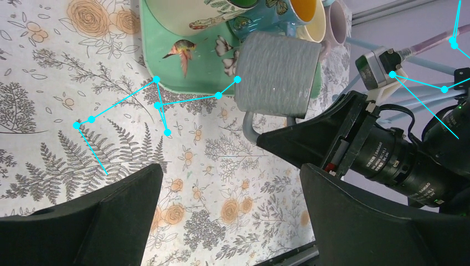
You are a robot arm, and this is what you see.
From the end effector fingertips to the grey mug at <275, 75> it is 138 mm.
